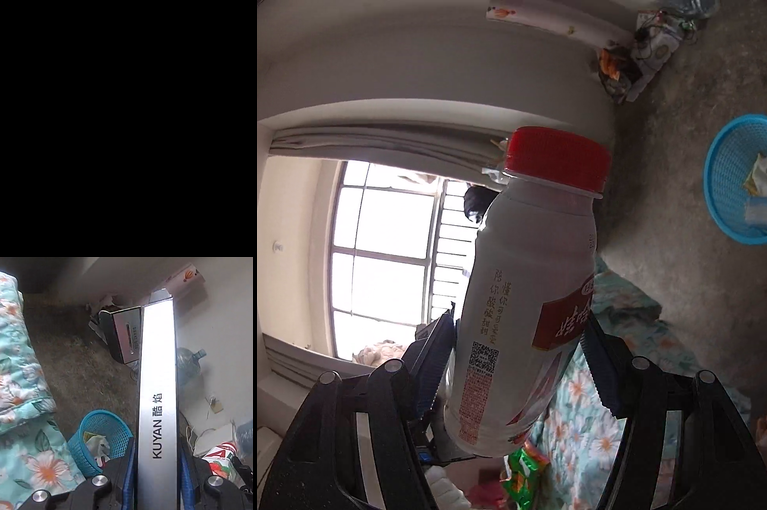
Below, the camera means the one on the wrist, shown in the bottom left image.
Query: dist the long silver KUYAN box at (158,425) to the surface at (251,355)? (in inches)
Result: 58.6
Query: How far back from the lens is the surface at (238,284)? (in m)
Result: 1.147
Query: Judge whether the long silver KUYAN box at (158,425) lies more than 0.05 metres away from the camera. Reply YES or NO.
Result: YES
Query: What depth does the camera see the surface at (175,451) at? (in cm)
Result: 9.1
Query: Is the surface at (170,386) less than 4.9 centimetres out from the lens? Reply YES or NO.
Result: NO
